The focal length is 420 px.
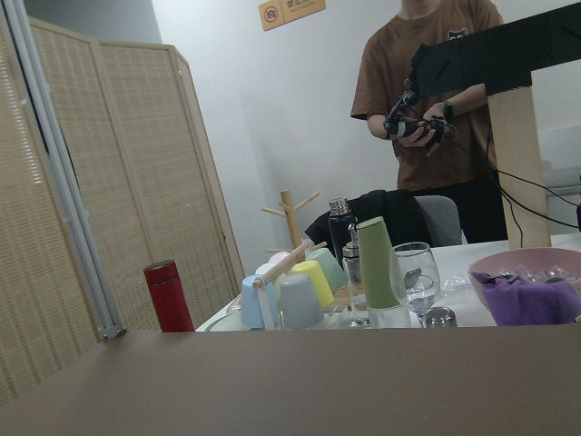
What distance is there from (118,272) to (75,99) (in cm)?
60.8

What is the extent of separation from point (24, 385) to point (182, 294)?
2.163ft

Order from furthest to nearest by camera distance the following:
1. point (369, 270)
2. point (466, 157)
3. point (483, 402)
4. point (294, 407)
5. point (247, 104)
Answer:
1. point (247, 104)
2. point (466, 157)
3. point (369, 270)
4. point (294, 407)
5. point (483, 402)

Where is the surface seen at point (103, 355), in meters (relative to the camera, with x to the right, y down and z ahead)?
(-0.343, 0.246, 0.768)

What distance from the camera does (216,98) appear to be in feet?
9.03

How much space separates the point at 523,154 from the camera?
1.01m

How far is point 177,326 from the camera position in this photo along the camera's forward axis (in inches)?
32.78

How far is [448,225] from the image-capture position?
1328 mm

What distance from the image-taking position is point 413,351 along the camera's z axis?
1.761ft

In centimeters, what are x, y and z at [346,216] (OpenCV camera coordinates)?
(14.1, -1.0, 107.6)

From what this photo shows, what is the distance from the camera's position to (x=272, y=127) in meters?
2.67

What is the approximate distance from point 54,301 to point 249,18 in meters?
2.02

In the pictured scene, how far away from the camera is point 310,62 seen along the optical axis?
8.159 feet

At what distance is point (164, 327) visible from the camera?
832mm

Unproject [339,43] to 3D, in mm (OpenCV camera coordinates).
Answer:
(278, -1009, 2402)

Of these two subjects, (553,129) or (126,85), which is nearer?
(126,85)

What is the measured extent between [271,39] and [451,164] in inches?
60.90

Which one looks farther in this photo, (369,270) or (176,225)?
(176,225)

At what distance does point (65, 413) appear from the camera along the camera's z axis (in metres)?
0.59

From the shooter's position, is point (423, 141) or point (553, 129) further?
point (553, 129)

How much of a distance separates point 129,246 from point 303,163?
136.3 cm

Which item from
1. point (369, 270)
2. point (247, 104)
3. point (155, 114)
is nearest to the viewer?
point (369, 270)

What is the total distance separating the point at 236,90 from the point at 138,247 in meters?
1.45
